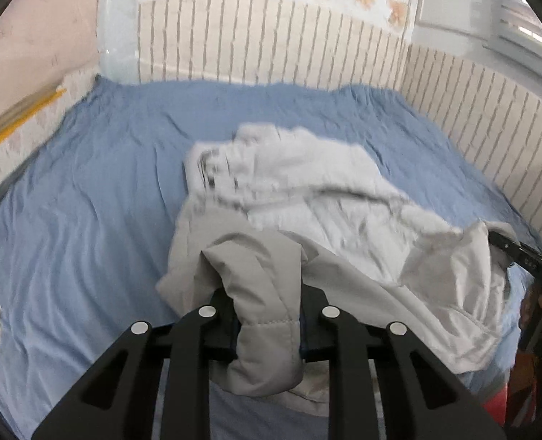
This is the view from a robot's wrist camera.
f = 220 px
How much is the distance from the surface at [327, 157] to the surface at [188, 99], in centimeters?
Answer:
It's about 84.8 cm.
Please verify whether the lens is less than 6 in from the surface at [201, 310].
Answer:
yes
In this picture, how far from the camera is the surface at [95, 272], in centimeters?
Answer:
Roughly 27.6 cm.
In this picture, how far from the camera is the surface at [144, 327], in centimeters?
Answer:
The depth is 6.6 cm.
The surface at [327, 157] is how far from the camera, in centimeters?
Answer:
Looks like 44.2 cm.
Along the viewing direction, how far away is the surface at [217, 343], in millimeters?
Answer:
68 mm or so.
